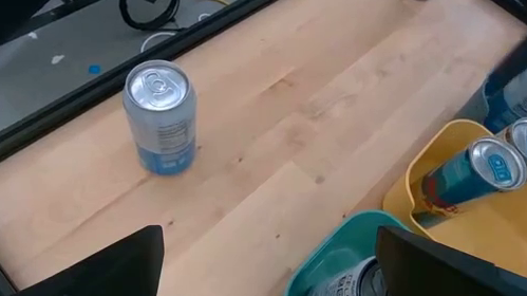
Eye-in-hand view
* **the teal tray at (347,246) horizontal side vs hand:** right
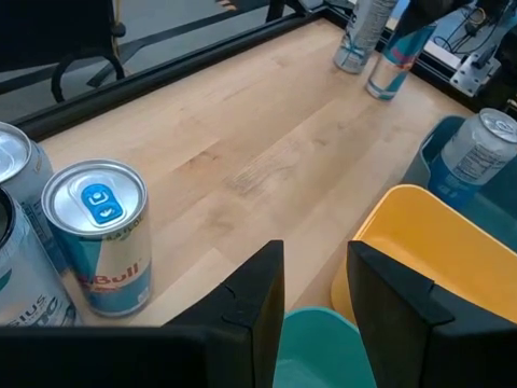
* **the soda can at (95,193) horizontal side vs hand:** left
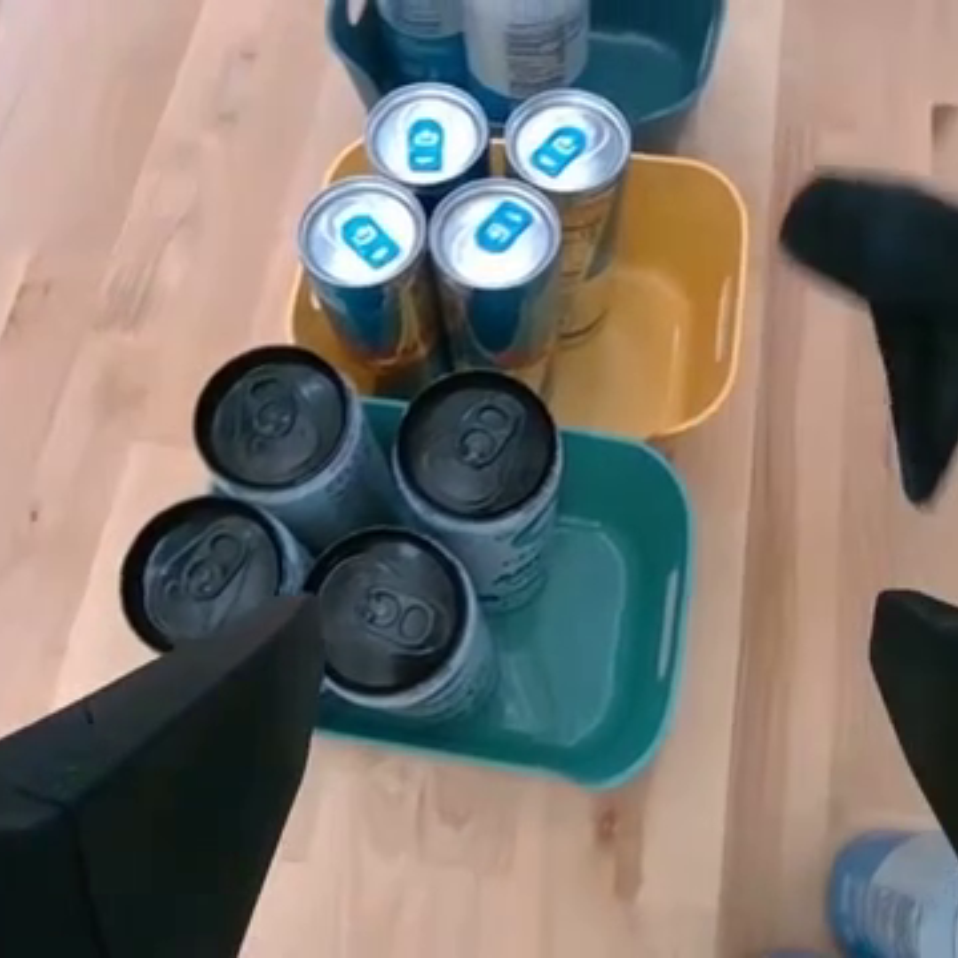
* **the orange tray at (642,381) horizontal side vs hand:** right
